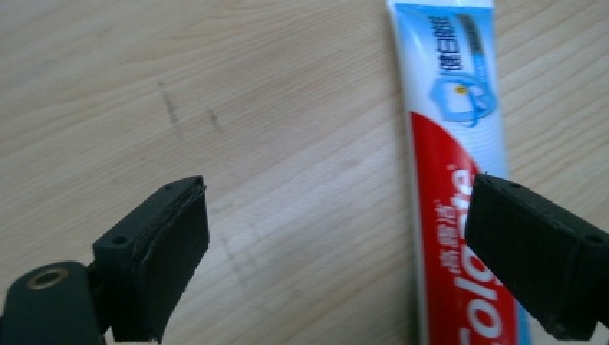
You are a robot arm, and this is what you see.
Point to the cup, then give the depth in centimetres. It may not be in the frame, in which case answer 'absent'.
absent
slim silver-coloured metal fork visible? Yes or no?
No.
